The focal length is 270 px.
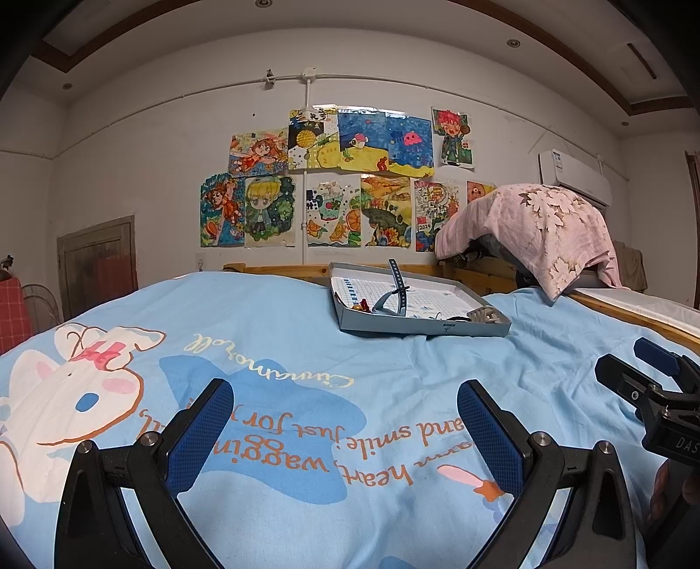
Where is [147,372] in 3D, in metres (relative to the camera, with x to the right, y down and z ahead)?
(-0.184, 0.062, 0.195)

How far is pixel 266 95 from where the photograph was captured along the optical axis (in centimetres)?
105.5

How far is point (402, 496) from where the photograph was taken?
15.1cm

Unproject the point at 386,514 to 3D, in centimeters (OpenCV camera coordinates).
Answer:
(2.7, 13.9, 13.8)

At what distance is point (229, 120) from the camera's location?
106.9cm

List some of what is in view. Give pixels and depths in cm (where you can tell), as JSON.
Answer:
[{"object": "blue watch band", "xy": [396, 291]}, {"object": "bedspread", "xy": [263, 350], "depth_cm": 30.9}, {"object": "shallow grey tray", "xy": [420, 326], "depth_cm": 42.5}]

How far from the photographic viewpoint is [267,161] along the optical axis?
3.770 ft

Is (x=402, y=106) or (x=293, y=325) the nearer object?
(x=293, y=325)

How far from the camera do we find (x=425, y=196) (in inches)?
49.51

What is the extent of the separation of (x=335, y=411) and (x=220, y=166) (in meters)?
1.348

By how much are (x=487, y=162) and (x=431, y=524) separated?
5.421ft

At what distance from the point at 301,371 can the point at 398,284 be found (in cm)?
20.4

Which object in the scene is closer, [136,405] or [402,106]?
[136,405]

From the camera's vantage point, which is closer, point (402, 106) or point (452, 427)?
point (452, 427)

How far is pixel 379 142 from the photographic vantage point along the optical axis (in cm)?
117.4

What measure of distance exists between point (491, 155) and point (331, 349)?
1539mm

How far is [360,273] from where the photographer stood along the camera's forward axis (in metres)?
0.627

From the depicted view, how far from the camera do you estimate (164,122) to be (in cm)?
100.9
